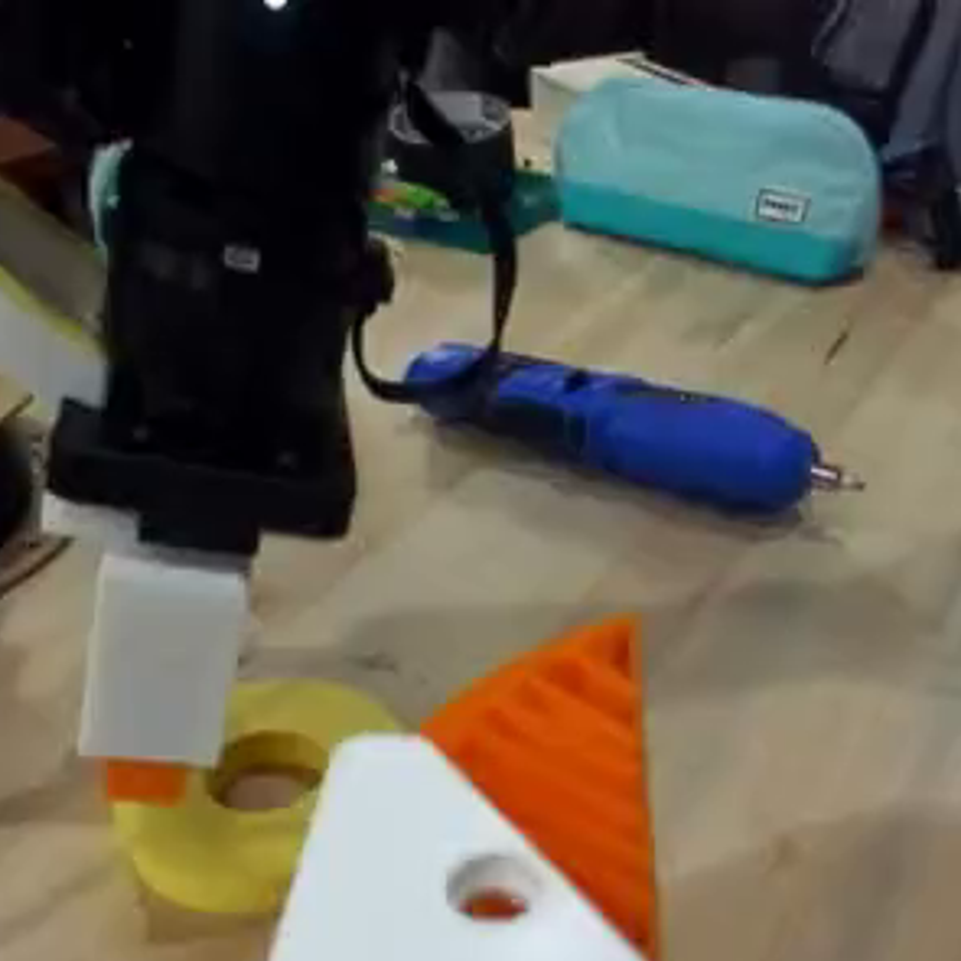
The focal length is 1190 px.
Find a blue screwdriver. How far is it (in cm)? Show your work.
Pixel: (679, 441)
Edges: (464, 388), (863, 487)
Span in the image = √((863 - 464)² + (487 - 388)²) = 411 px
Physical span ≈ 19.2 cm
Distance = focal length × physical span / span in the image = 1190 × 19.2 / 411 = 55.6 cm
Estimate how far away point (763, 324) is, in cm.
70.8
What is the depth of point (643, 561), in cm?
50.0
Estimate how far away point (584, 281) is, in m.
0.75
